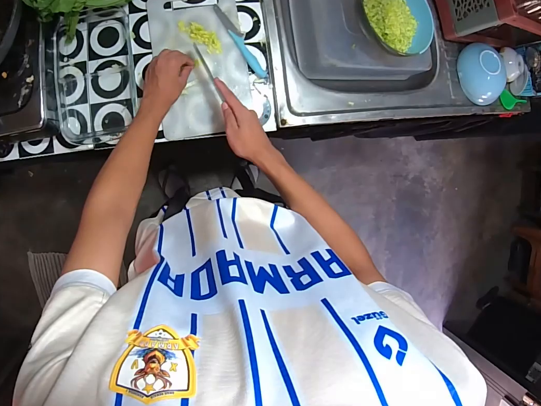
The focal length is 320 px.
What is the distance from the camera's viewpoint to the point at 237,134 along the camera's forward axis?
0.55m

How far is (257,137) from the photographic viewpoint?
21.97 inches

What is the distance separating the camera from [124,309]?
258 millimetres

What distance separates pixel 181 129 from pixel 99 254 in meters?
0.39

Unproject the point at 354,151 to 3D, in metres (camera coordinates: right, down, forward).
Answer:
(0.445, -0.257, 1.626)

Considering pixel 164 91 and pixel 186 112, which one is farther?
pixel 186 112

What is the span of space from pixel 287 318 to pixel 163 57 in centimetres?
50.8

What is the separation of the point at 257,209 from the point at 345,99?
37.9 cm

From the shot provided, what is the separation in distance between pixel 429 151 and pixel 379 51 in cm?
128.4

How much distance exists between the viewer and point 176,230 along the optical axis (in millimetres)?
460

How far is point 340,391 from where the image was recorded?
0.681 ft

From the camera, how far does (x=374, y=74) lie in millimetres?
700

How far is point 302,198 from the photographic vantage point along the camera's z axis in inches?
20.42

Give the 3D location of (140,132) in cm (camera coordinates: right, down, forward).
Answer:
(-20.6, -11.1, 46.9)

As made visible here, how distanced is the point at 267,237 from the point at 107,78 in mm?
471

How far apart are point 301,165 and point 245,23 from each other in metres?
1.05

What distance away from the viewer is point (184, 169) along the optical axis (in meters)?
1.43

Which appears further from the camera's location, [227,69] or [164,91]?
[227,69]

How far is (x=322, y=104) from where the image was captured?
707 millimetres

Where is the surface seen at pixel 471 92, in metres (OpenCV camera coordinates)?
(0.639, -0.308, 0.808)
